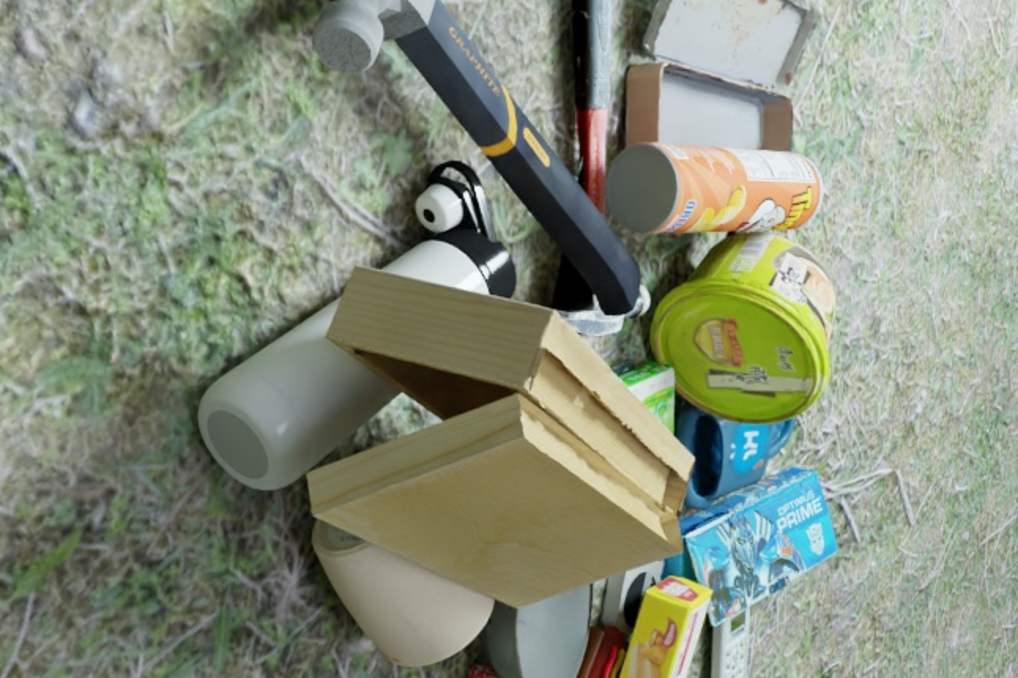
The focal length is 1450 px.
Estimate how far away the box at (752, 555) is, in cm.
131.4
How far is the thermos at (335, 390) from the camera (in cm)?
84.5
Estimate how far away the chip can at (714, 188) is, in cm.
108.1
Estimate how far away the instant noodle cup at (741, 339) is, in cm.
116.4
